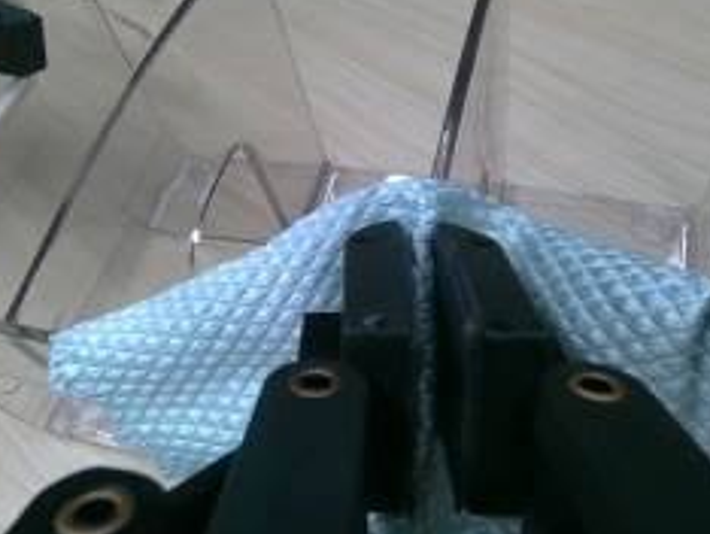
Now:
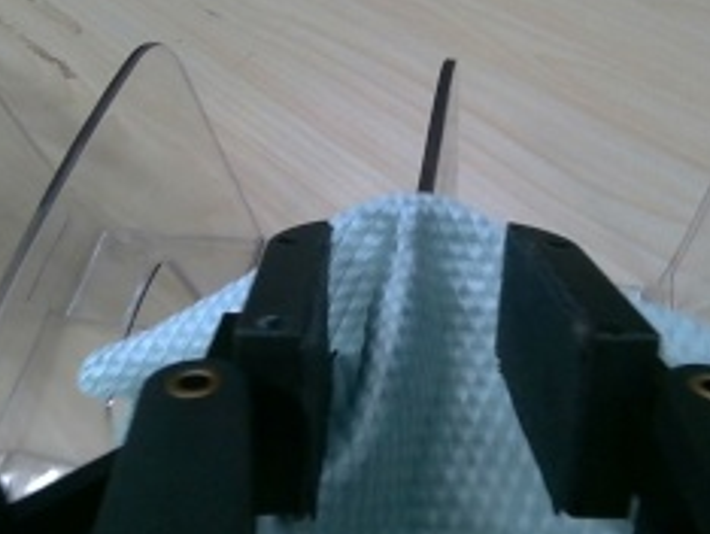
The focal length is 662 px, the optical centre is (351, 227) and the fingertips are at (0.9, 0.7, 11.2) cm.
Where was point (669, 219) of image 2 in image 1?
[709, 138]
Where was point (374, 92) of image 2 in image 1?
[428, 41]
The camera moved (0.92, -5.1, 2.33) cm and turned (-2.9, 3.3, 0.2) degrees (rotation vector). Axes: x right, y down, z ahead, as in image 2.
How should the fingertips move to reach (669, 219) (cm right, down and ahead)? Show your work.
In image 1: (709, 138)
Lens distortion: small
Corrected for the turn = (709, 138) rotated by (2.9, -3.3, -0.2) degrees = (663, 106)
Parallax in y = 106 − 219 = -113 px
Pixels from centre = 106 − 227 = -121 px
Depth = (focal length × move down − pixels from centre × move ahead) / parallax = (662 × (-5.1) − (-121) × 2.33) / (-113) = (-3376.2 − (-281.93)) / (-113) = -3094.27 / (-113) = 27.4 cm
Right of the camera = (x − centre x) × depth / focal length = (669 − 351) × 27.4 / 662 = 13.2 cm
Down from the camera = (y − centre y) × depth / focal length = (219 − 227) × 27.4 / 662 = -0.3 cm
From the fingertips = (right, down, depth) − fingertips = (13.2, -0.3, 27.4) − (0.9, 0.7, 11.2) = (12.3, -1.0, 16.2) cm
Between the fingers? no
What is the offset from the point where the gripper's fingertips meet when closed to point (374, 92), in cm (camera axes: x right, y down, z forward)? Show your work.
In image 1: (428, 41)
Lens distortion: small
Corrected for the turn = (428, 41) rotated by (2.9, -3.3, -0.2) degrees = (390, 5)
Parallax in y = 5 − 92 = -87 px
Pixels from centre = 5 − 227 = -222 px
Depth = (focal length × move down − pixels from centre × move ahead) / parallax = (662 × (-5.1) − (-222) × 2.33) / (-87) = (-3376.2 − (-517.26)) / (-87) = -2858.94 / (-87) = 32.9 cm
Right of the camera = (x − centre x) × depth / focal length = (374 − 351) × 32.9 / 662 = 1.1 cm
Down from the camera = (y − centre y) × depth / focal length = (92 − 227) × 32.9 / 662 = -6.7 cm
From the fingertips = (right, down, depth) − fingertips = (1.1, -6.7, 32.9) − (0.9, 0.7, 11.2) = (0.2, -7.4, 21.7) cm
Between the fingers? no
